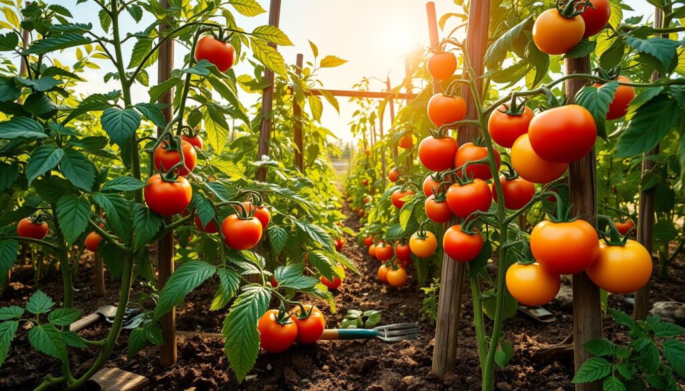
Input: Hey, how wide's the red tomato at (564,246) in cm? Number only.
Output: 7.5
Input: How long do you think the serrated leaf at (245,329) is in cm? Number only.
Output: 13.2
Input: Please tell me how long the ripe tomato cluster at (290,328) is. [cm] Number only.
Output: 13.0
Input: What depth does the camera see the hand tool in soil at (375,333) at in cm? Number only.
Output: 98.1
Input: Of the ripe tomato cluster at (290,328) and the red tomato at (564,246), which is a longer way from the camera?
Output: ripe tomato cluster
